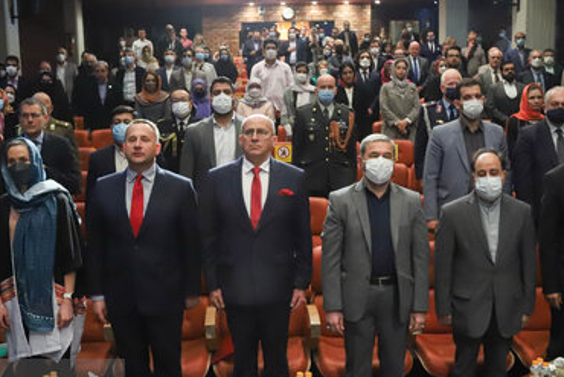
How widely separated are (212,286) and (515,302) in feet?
5.00

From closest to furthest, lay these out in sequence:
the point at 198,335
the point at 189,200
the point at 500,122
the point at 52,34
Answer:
1. the point at 189,200
2. the point at 198,335
3. the point at 500,122
4. the point at 52,34

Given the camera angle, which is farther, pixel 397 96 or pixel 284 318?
pixel 397 96

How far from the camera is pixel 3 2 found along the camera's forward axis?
11811mm

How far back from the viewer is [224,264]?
3.31 metres

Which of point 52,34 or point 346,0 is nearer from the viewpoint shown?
point 52,34

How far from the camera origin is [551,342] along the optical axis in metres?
3.68

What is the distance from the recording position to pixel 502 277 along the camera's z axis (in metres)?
3.38

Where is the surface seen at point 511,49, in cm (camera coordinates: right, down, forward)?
(335, -202, 1006)

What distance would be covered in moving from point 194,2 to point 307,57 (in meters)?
9.69

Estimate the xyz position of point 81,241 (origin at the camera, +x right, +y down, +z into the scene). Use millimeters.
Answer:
(-1011, 269, 3352)

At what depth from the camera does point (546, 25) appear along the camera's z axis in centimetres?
1252

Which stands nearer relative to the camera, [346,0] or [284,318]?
[284,318]

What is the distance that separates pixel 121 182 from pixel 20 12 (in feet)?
37.7

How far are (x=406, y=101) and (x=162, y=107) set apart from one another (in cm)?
251

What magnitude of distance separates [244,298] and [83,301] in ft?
2.78

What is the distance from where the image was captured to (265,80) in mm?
8475

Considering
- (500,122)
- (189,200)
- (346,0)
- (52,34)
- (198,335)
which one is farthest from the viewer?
(346,0)

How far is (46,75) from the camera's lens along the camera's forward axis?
26.4 ft

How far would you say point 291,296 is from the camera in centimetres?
337

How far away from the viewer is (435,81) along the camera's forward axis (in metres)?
8.20

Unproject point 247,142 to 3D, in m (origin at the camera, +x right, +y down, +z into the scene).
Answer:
(-0.17, -0.23, 3.34)

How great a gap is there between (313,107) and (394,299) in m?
2.55
